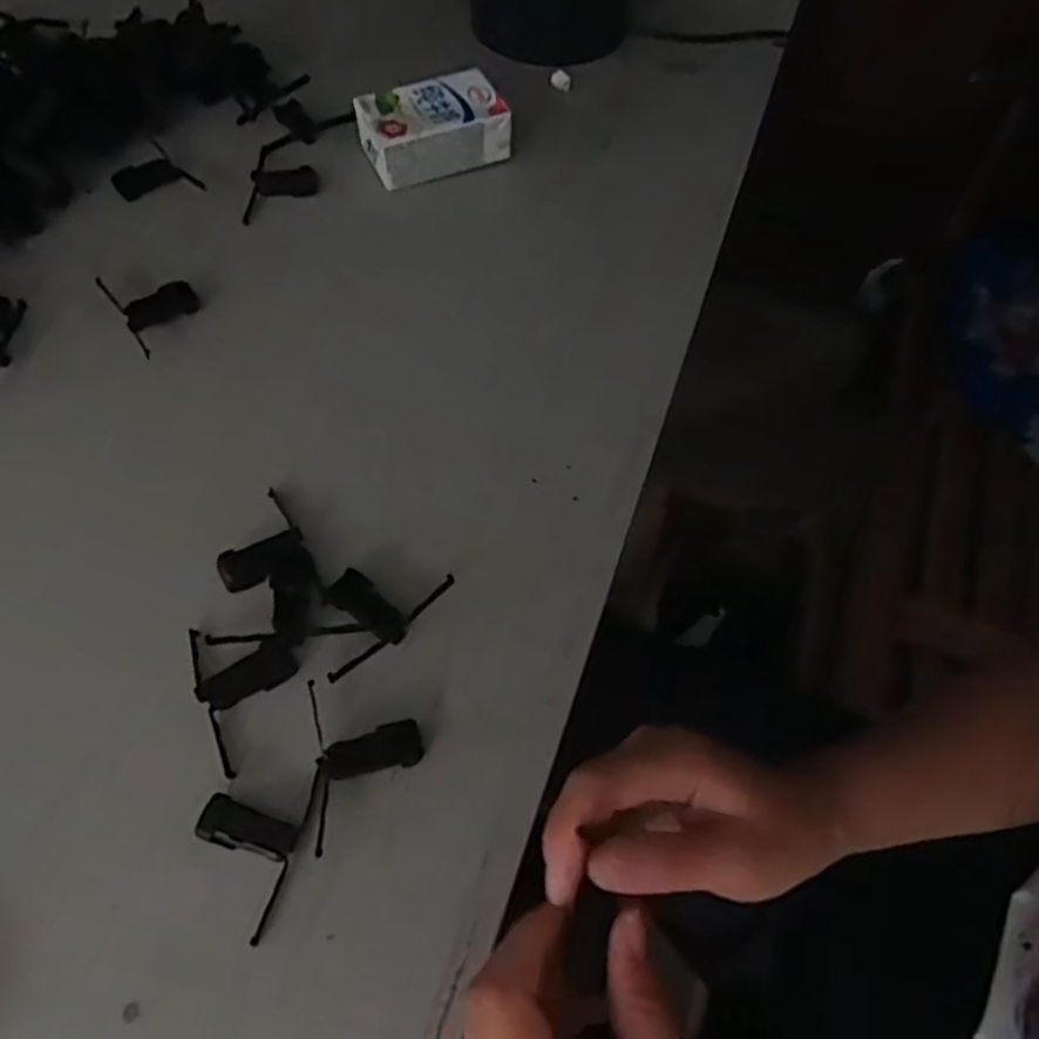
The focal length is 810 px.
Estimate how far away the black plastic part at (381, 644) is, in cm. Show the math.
Edges: (329, 682), (454, 578)
Real span ≈ 8.7 cm
Span in pixels = √((454 - 329)² + (682 - 578)²) = 163 px
Distance from the camera = focal length · real span / span in pixels = 810 · 8.7 / 163 = 43.2 cm
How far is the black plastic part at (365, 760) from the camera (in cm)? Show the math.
Edges: (310, 679), (319, 858)
Real span ≈ 8.6 cm
Span in pixels = √((319 - 310)² + (858 - 679)²) = 179 px
Distance from the camera = focal length · real span / span in pixels = 810 · 8.6 / 179 = 38.9 cm
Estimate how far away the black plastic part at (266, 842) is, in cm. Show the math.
Edges: (321, 765), (249, 944)
Real span ≈ 8.9 cm
Span in pixels = √((321 - 249)² + (944 - 765)²) = 193 px
Distance from the camera = focal length · real span / span in pixels = 810 · 8.9 / 193 = 37.4 cm
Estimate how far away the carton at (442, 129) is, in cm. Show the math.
Edges: (361, 146), (510, 109)
Real span ≈ 12.1 cm
Span in pixels = √((510 - 361)² + (146 - 109)²) = 154 px
Distance from the camera = focal length · real span / span in pixels = 810 · 12.1 / 154 = 63.6 cm
